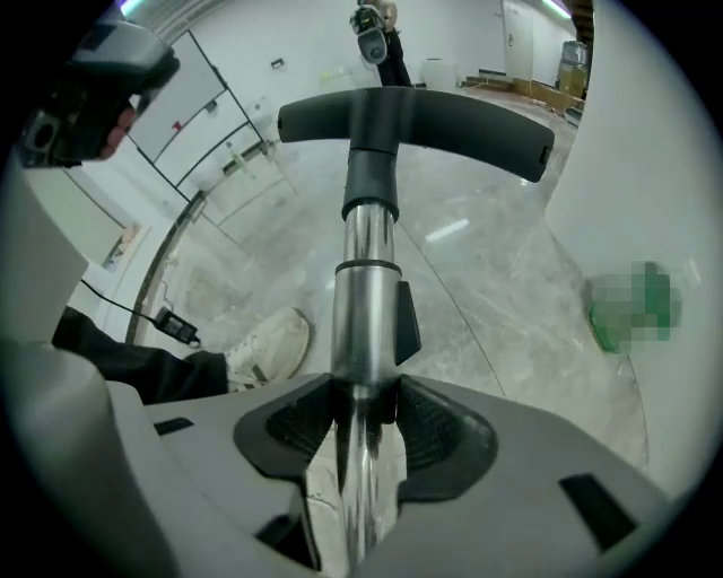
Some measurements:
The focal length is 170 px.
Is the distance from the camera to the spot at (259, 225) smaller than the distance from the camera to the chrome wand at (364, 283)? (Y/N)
N
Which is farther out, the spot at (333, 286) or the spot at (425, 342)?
The spot at (333, 286)
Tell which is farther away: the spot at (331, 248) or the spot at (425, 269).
The spot at (331, 248)
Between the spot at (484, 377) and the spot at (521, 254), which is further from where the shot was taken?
The spot at (521, 254)
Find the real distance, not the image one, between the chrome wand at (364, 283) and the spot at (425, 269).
23.0 cm
